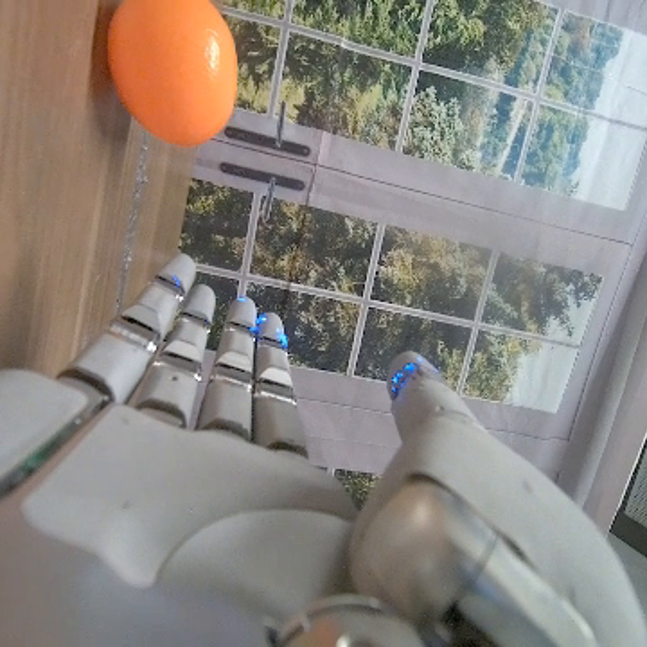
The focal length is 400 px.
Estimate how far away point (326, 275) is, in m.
0.648
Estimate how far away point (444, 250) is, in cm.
66.2
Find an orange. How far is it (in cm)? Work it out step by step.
Pixel: (171, 67)
Endpoints: (110, 73), (236, 73)
Apparent size = 236 - 110 = 126 px
True size: about 6.9 cm
Distance from the camera = focal length * true size / apparent size = 400 * 6.9 / 126 = 21.9 cm
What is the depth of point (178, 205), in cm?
55.2
